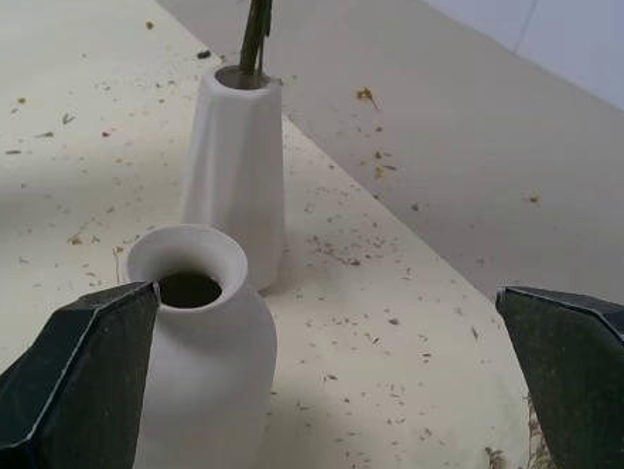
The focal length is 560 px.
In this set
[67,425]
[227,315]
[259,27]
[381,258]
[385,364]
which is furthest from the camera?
[381,258]

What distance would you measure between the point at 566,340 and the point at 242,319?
143 millimetres

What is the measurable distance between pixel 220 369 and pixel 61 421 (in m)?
0.146

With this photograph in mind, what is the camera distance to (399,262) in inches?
16.94

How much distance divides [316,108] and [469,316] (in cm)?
28.8

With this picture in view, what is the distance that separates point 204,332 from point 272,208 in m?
0.154

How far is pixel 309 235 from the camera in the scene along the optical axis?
0.434m

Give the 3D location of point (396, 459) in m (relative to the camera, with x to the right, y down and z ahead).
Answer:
(0.047, 0.124, 0.307)

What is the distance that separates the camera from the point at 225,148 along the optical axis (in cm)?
30.6

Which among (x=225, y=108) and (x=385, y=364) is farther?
(x=385, y=364)

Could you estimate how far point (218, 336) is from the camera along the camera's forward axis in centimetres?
20.1

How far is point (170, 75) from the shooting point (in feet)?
1.939

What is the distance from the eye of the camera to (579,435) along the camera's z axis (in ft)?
0.264

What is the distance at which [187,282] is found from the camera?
0.225m

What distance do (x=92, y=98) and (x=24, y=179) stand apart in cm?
13.9

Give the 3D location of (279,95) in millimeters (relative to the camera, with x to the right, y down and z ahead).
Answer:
(-18, -78, 313)

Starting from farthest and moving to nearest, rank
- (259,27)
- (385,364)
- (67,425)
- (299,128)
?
(299,128), (385,364), (259,27), (67,425)

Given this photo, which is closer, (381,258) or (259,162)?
(259,162)

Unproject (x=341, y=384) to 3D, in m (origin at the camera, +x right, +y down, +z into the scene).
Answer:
(0.018, 0.091, 0.338)

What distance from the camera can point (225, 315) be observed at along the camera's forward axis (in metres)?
0.201

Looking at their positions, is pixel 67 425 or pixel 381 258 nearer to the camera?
pixel 67 425

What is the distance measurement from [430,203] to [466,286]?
3.90 inches

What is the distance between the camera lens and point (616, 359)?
0.072 m
